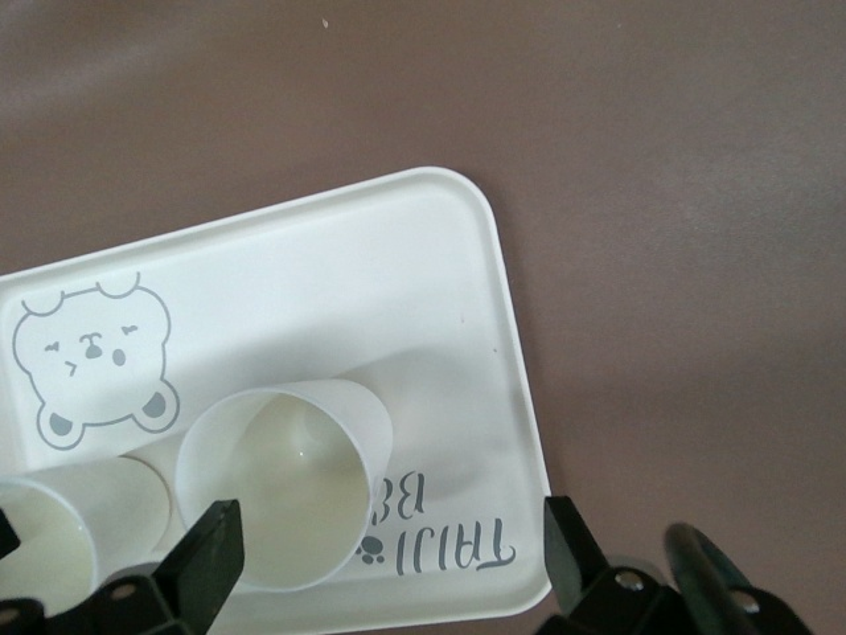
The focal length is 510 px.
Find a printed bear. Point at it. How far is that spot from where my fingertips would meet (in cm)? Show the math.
Where the fingertips would meet: pixel (392, 506), depth ≈ 16.4 cm
Printed bear: pixel (89, 353), depth ≈ 29.2 cm
Forward = object depth − fingertip depth = 29.2 − 16.4 = 12.8 cm
Right of the fingertips ≈ -18.3 cm
Down from the fingertips ≈ -4.0 cm
Straight-line distance = √(forward² + right² + down²) = √(12.8² + (-18.3)² + (-4.0)²) = 22.7 cm
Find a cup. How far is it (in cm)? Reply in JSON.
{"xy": [298, 450], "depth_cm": 27.0}
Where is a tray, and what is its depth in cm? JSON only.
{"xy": [372, 283], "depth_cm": 26.2}
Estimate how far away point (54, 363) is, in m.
0.296
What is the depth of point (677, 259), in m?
0.241
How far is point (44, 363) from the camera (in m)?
0.297
